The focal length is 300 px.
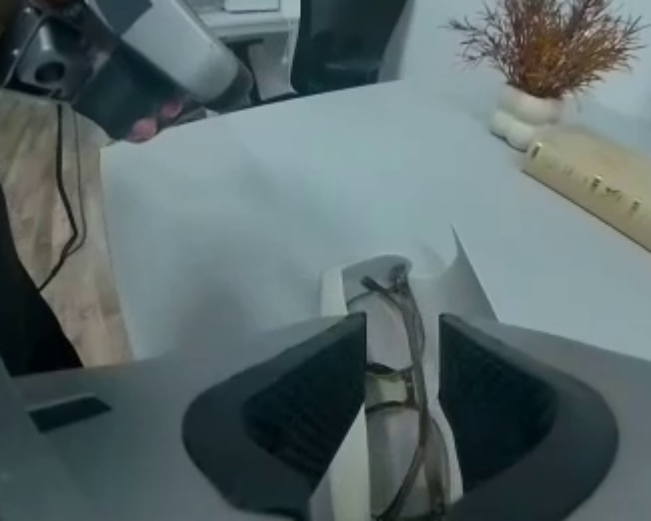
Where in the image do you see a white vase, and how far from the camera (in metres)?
[525,115], 0.301 metres

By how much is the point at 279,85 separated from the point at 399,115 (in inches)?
54.88

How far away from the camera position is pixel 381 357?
7.08 inches

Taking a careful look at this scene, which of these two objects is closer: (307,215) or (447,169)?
(307,215)

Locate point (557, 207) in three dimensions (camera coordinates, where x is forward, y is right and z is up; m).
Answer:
(0.261, 0.246, 0.045)

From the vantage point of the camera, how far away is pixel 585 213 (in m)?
0.250

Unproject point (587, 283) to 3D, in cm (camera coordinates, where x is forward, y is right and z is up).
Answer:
(19.7, 21.0, -3.3)

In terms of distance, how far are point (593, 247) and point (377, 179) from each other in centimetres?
23.0

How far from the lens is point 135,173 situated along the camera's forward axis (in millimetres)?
311

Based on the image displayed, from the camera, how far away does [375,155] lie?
33.6 cm

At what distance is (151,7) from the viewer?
0.091 metres

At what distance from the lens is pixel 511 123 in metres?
0.327

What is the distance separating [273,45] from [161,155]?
1.413 metres

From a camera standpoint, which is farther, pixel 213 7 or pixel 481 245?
pixel 213 7

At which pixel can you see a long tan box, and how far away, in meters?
[619, 193], 0.208 meters

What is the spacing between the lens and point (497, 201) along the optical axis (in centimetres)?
27.4

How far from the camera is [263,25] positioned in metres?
1.202

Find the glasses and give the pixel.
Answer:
[407,437]

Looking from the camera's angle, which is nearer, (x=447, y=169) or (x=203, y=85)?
(x=203, y=85)

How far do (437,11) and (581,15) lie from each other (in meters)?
0.821
